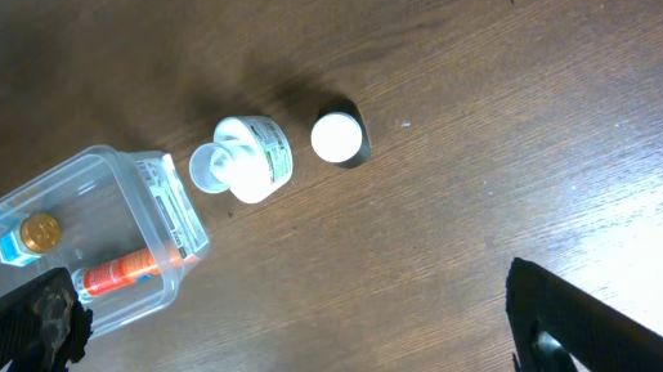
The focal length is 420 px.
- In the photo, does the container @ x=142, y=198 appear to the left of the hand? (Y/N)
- Y
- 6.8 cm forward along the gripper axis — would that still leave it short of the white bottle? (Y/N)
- Y
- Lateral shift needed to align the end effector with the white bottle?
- left by 2.2 cm
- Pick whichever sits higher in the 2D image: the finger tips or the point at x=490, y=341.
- the finger tips
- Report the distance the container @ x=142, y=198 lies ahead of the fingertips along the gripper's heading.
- ~19.5 cm
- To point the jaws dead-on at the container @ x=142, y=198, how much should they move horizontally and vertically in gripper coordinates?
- left by 10.1 cm, down by 10.1 cm
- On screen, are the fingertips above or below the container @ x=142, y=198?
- below
